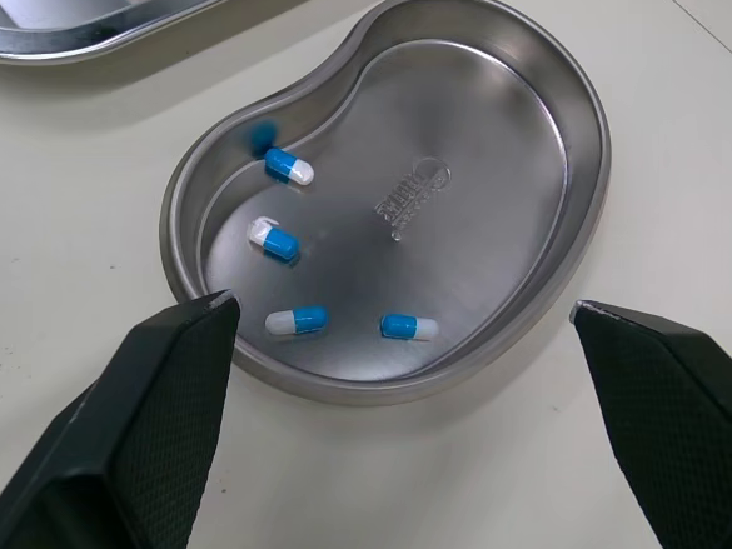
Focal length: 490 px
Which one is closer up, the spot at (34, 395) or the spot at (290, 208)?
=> spot at (34, 395)
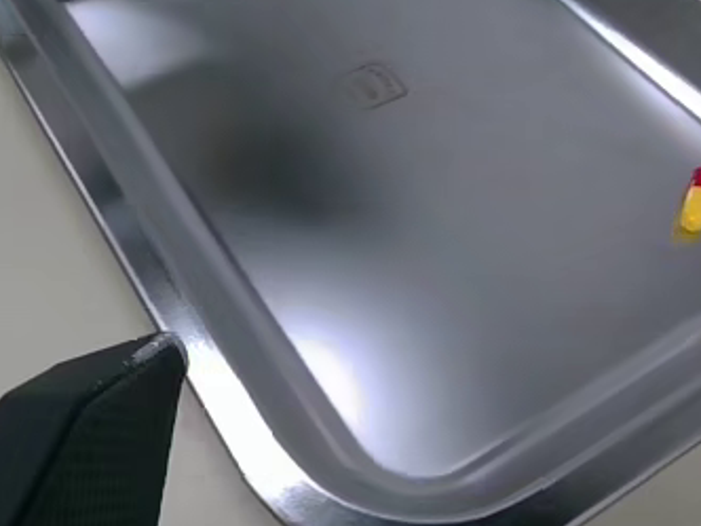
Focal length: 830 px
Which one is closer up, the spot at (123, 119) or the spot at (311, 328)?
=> spot at (311, 328)
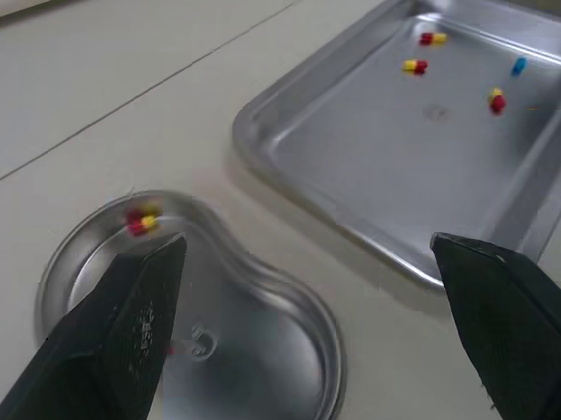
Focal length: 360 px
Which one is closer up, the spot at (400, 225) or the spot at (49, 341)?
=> spot at (49, 341)
